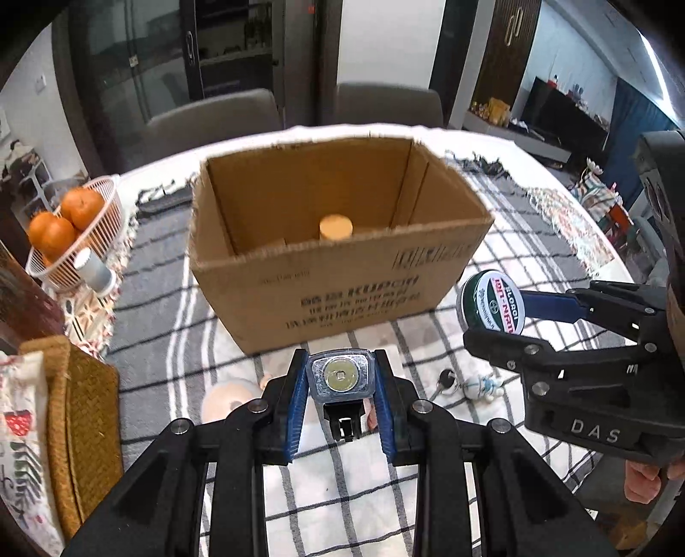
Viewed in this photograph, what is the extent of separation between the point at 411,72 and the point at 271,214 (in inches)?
60.05

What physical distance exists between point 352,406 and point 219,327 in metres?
0.228

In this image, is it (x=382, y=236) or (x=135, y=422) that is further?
(x=135, y=422)

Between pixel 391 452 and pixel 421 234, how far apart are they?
13.9 cm

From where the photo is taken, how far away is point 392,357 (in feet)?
0.900

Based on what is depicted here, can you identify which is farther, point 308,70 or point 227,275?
point 308,70

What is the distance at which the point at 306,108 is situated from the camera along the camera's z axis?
1.384 metres

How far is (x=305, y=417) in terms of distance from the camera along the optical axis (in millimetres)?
235

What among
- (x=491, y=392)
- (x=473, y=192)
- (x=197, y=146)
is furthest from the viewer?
(x=197, y=146)

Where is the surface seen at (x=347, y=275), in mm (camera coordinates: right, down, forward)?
(6, -11, 186)

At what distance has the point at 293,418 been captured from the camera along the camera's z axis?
0.076 metres

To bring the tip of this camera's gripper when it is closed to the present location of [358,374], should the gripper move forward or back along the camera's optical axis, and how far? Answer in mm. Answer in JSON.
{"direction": "back", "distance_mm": 31}

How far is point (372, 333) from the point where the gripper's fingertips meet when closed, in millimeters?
163

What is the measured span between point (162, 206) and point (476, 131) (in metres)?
2.848

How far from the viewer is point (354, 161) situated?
0.265 metres

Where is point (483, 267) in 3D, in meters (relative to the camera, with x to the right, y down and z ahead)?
(0.217, -0.036, 0.355)

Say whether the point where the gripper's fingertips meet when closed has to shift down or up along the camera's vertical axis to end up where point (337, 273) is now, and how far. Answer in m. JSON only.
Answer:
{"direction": "up", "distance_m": 0.047}

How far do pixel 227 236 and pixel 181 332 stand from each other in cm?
12.8

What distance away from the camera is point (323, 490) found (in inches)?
7.69

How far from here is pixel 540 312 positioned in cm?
13.5

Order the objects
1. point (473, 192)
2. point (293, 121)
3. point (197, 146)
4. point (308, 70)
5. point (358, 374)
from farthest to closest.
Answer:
point (293, 121) > point (308, 70) > point (197, 146) > point (473, 192) > point (358, 374)

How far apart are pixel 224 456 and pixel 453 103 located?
3.412 meters

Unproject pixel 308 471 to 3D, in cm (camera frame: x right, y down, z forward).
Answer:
(-2.9, 16.9, 20.5)

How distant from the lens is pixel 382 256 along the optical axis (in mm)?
177

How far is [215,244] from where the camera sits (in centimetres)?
21.5

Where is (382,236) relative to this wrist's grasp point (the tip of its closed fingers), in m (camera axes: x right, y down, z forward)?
(0.027, -0.069, 0.029)
